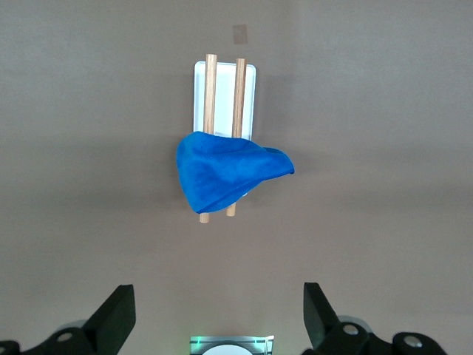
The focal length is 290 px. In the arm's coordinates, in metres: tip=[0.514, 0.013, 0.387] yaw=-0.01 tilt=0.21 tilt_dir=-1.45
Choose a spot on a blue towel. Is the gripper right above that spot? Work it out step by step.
Blue towel: at (219, 168)
Where the gripper would land: (225, 171)
Offset right in the image: about -0.009 m
Offset up in the image: about 0.006 m
Image right, in the arm's axes = (cos(yaw), sin(yaw)) = (cos(-0.01), sin(-0.01)) = (1.000, -0.010)
Image up, in the arm's axes = (-sin(yaw), cos(yaw)) = (0.010, 1.000)
Move = offset right * image right + offset up * image up = -0.009 * (1.000, -0.010) + 0.006 * (0.010, 1.000) = (-0.009, 0.006) m
New position = tip + move = (0.514, 0.013) + (-0.009, 0.006) = (0.505, 0.019) m
Length of the move = sqrt((-0.009)^2 + 0.006^2) = 0.011 m
Lined up (within 0.02 m)? 0.011 < 0.02, so yes
